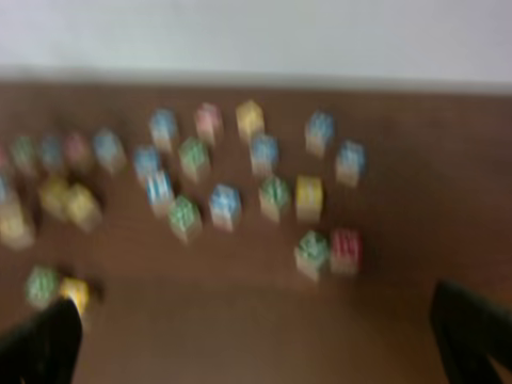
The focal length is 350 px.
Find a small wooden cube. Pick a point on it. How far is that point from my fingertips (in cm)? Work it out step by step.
Where the fingertips would meet: at (243, 317), depth ≈ 9.5 cm
Small wooden cube: at (313, 249), depth ≈ 40.5 cm
Ahead = object depth - fingertip depth = 40.5 - 9.5 = 31.0 cm
Right of the fingertips ≈ 8.1 cm
Down from the fingertips ≈ 3.4 cm
Straight-line distance = sqrt(ahead^2 + right^2 + down^2) = sqrt(31.0^2 + 8.1^2 + 3.4^2) = 32.2 cm
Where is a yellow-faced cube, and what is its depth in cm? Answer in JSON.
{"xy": [73, 287], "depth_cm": 41.0}
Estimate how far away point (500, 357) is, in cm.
6.9
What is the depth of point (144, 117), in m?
0.572
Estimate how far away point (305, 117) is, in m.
0.547
